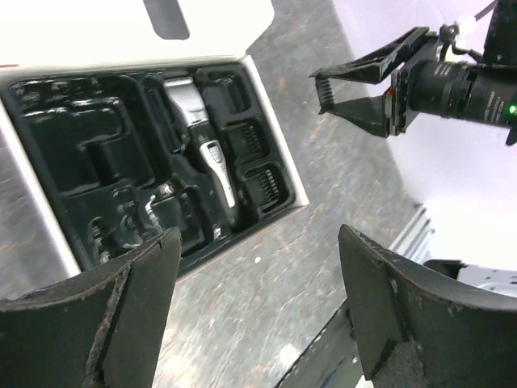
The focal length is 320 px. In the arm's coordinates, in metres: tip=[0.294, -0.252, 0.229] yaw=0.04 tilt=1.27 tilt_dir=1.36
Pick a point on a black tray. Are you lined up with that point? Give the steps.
Black tray: at (105, 137)
Going straight down, the gripper lands at: (124, 266)
Gap right in the image: about -0.041 m
Gap up in the image: about 0.114 m
Image right, in the arm's axes = (cos(yaw), sin(yaw)) = (cos(0.04), sin(0.04)) = (0.999, 0.040)
Image up, in the arm's axes = (-sin(yaw), cos(yaw)) = (-0.040, 0.999)
Move = gap right * image right + gap up * image up = -0.041 * (0.999, 0.040) + 0.114 * (-0.040, 0.999) = (-0.046, 0.112) m
New position = tip + move = (0.294, -0.252) + (-0.046, 0.112) = (0.248, -0.140) m
Distance to move = sqrt((-0.046)^2 + 0.112^2) = 0.121 m
Lined up (within 0.02 m)? 0.121 >= 0.02, so no
